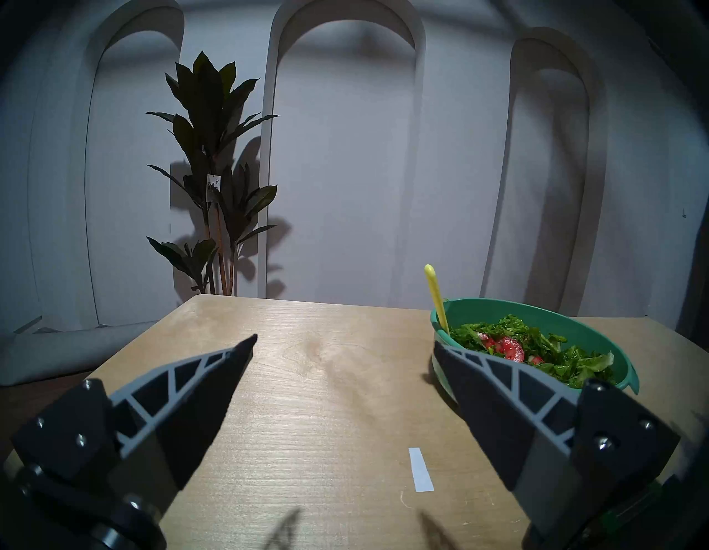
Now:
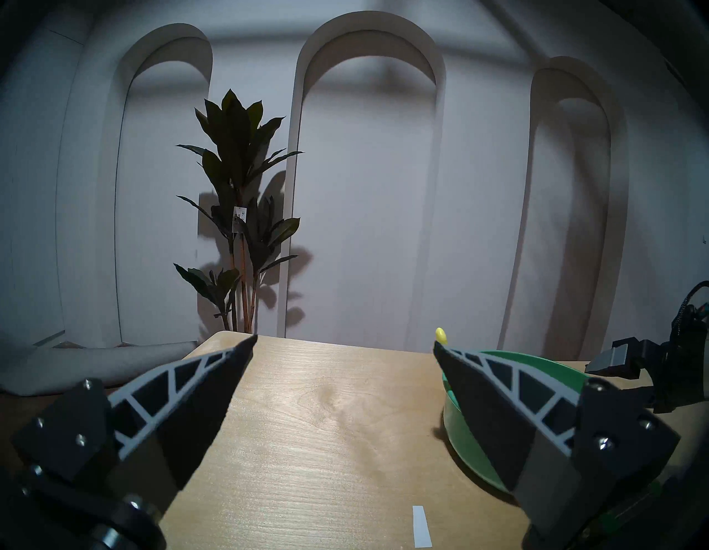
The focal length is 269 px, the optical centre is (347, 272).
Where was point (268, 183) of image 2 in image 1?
[243, 150]
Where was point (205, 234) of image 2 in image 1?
[178, 206]
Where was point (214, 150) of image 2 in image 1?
[185, 115]
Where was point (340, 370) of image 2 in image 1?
[325, 325]
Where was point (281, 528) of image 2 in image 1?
[271, 479]
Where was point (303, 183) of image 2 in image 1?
[279, 151]
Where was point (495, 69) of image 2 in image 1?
[475, 36]
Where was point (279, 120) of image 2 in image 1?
[254, 82]
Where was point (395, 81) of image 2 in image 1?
[373, 46]
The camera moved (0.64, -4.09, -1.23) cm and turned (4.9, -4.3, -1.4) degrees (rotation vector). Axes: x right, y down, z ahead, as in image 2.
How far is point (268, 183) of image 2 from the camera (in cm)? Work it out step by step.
In image 1: (243, 150)
Lens distortion: small
With the camera's turn undone = (243, 150) rotated by (-4.9, 4.3, 1.4) degrees = (271, 177)
Shift in y = 177 - 183 = -6 px, too small to triangulate
Estimated depth ≈ 141.0 cm
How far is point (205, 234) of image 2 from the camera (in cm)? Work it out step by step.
In image 1: (178, 206)
Lens distortion: too large to triangulate
Estimated depth ≈ 146.9 cm
